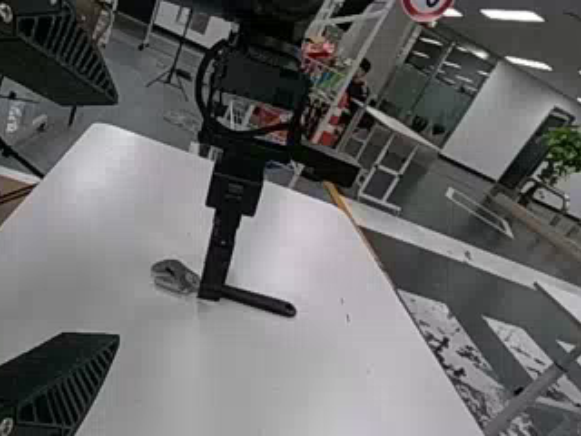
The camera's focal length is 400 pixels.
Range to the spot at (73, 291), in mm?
384 mm
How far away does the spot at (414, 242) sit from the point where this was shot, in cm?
345 cm
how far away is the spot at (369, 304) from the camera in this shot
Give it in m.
0.64 m
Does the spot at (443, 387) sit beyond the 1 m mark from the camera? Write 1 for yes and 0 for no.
0
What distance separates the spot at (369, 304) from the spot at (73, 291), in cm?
44 cm
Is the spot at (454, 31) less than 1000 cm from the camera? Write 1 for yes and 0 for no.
1
